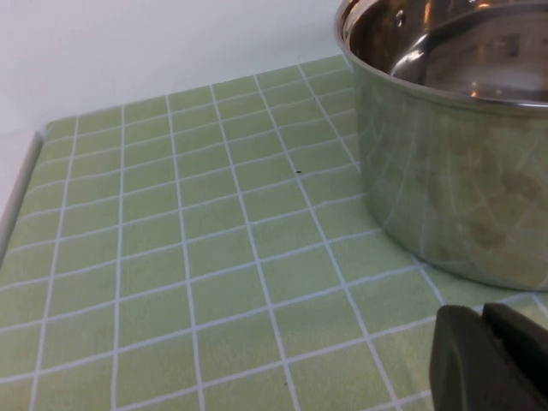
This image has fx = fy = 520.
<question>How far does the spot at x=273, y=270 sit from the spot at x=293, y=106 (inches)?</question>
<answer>8.8 inches</answer>
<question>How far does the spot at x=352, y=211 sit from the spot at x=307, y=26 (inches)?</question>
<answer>10.4 inches</answer>
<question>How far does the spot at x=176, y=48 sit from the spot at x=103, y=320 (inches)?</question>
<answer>12.6 inches</answer>
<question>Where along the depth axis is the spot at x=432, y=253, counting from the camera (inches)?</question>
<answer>12.7 inches</answer>
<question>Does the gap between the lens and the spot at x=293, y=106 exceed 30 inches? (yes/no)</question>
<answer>no</answer>
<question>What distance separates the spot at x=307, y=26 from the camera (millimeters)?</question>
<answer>560 millimeters</answer>
